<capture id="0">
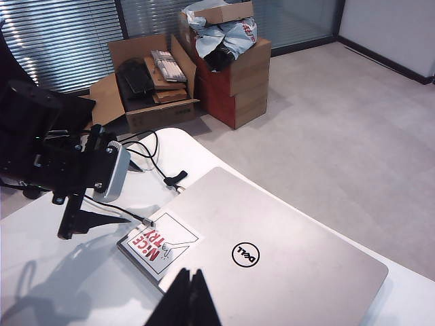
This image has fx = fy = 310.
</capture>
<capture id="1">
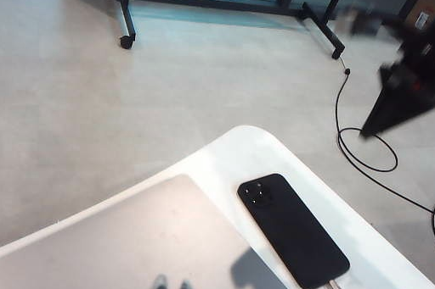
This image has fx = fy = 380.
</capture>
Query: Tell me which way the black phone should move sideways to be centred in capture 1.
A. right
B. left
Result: B
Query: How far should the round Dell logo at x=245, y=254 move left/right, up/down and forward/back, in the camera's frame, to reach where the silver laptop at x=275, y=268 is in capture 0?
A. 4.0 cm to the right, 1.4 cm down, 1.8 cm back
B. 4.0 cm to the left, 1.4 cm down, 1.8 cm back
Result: A
